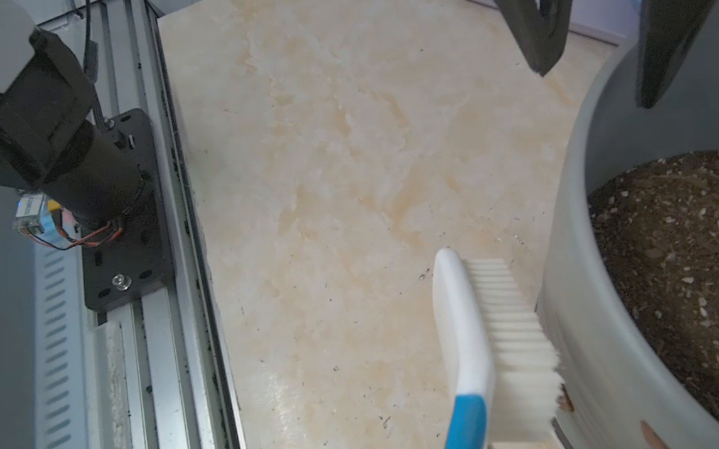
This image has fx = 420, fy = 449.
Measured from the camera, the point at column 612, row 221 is 18.9 cm away.
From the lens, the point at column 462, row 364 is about 10.2 cm away.
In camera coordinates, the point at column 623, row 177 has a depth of 19.9 cm.
